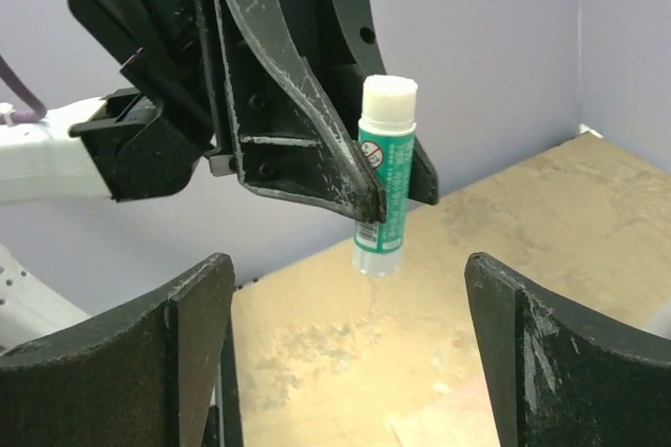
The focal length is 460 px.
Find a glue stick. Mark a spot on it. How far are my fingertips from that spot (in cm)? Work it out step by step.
Where the fingertips would meet: pixel (348, 294), depth ~ 14.8 cm
Glue stick: pixel (390, 91), depth ~ 14.6 cm
Ahead = object depth - fingertip depth = 14.6 - 14.8 = -0.2 cm
Right of the fingertips ~ 1.3 cm
Down from the fingertips ~ -6.5 cm
Distance = sqrt(ahead**2 + right**2 + down**2) = sqrt((-0.2)**2 + 1.3**2 + (-6.5)**2) = 6.6 cm
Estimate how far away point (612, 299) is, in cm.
55.4
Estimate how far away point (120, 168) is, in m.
0.295
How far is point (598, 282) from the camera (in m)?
0.579
